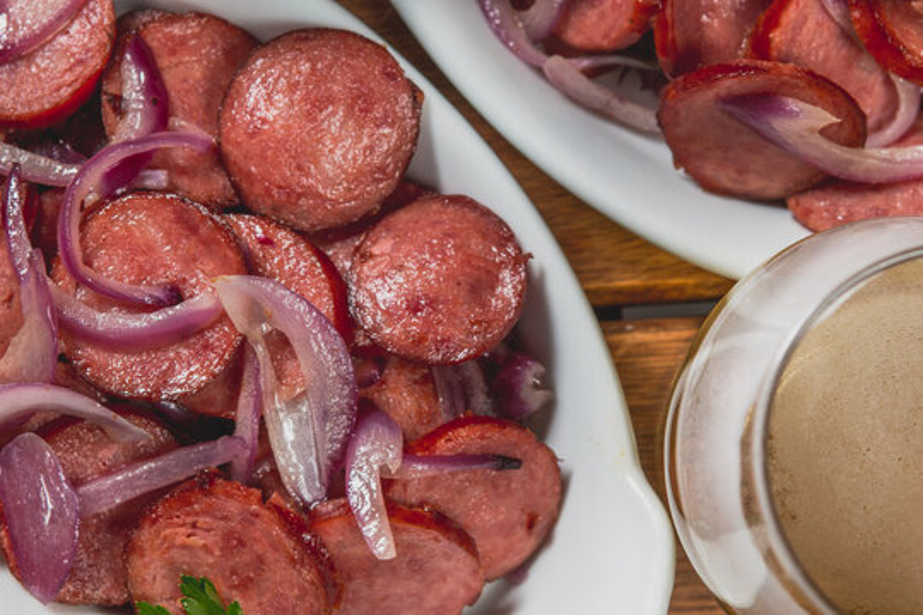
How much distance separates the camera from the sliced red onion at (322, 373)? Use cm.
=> 30.0 cm
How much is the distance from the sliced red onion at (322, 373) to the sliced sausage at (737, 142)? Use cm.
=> 9.6 cm
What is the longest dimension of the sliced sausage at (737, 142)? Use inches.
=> 1.6 in
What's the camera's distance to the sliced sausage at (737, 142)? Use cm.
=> 32.3 cm
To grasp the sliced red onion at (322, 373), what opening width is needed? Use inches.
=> 0.7 in
